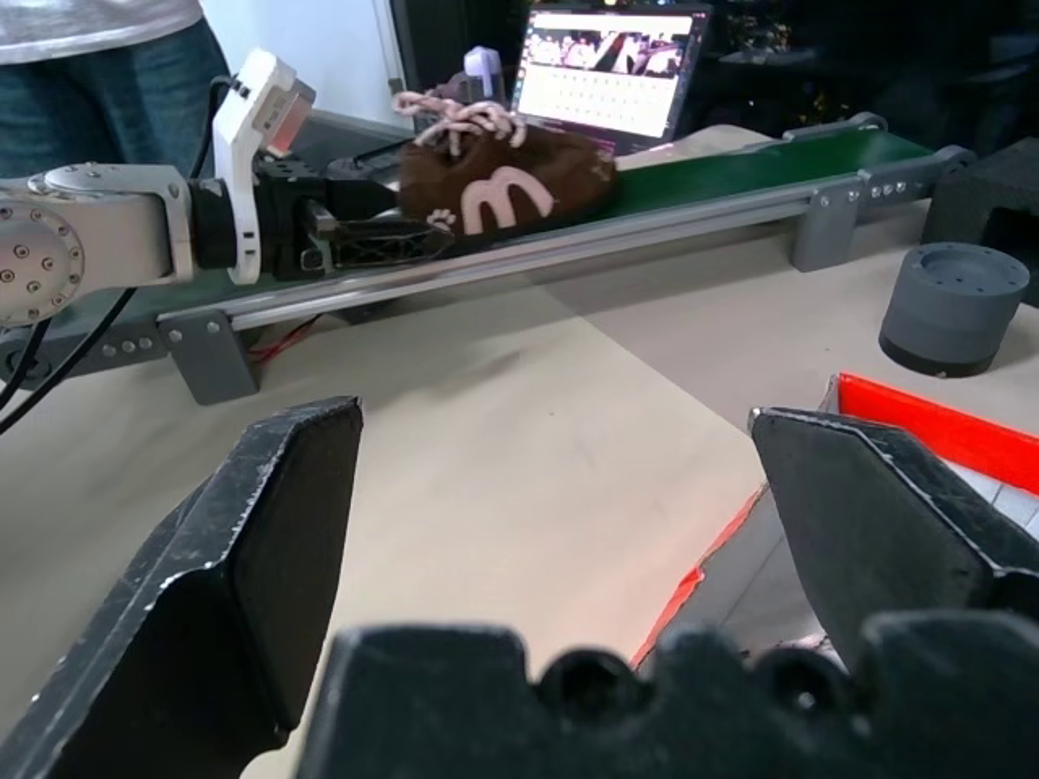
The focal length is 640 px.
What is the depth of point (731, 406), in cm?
39.1
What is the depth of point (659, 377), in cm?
42.4
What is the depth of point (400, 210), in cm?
40.6
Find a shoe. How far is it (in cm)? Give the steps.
Pixel: (484, 177)
Edges: (401, 165), (611, 193)
Apparent span = sqrt((611 - 401)^2 + (193 - 165)^2) = 212 px
Physical span: about 14.4 cm
Distance = focal length * physical span / apparent span = 640 * 14.4 / 212 = 43.5 cm
